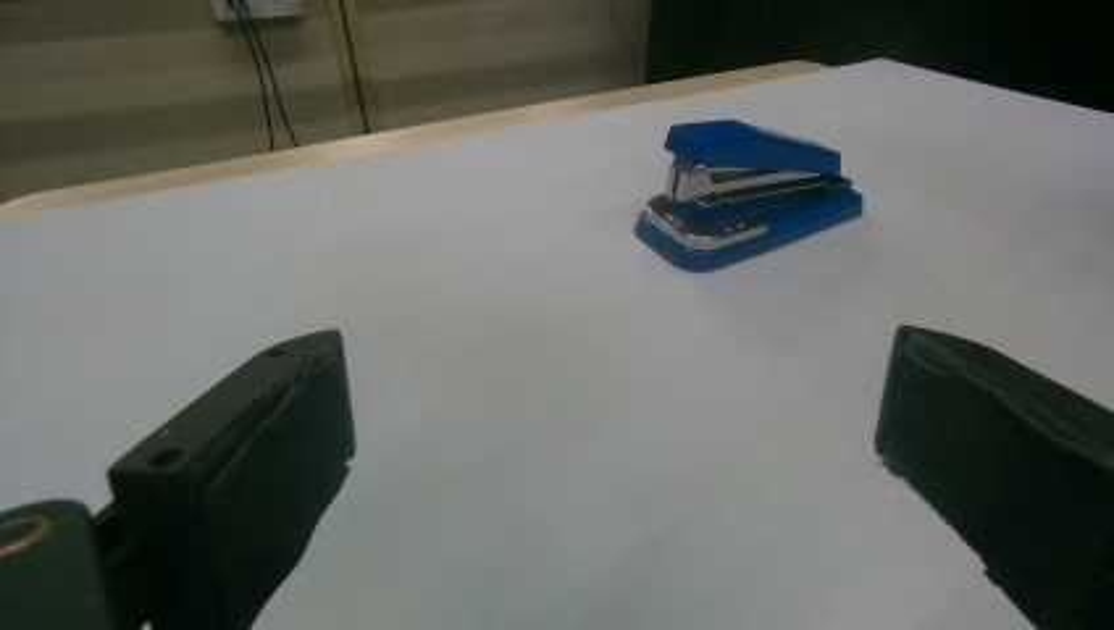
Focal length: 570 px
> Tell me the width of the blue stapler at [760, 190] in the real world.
2.6 inches
